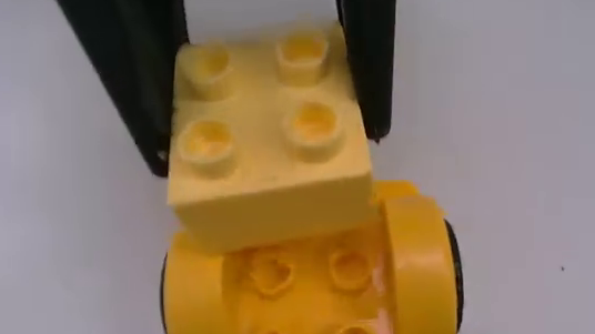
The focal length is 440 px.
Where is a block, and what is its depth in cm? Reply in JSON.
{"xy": [270, 160], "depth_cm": 6.8}
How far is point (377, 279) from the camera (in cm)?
8.9
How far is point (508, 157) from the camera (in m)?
0.13
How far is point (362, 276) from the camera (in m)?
0.09
